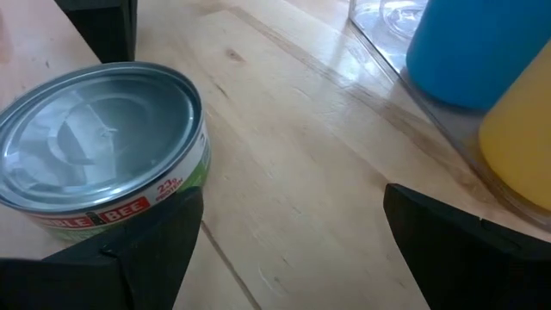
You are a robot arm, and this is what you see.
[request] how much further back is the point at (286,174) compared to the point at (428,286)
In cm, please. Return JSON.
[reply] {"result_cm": 6.4}
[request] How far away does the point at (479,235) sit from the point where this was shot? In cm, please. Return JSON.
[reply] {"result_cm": 6.6}
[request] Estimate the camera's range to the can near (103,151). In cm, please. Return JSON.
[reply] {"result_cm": 10.9}
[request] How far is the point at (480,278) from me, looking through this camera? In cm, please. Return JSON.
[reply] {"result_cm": 6.4}
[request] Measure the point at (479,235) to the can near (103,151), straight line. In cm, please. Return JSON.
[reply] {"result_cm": 12.5}
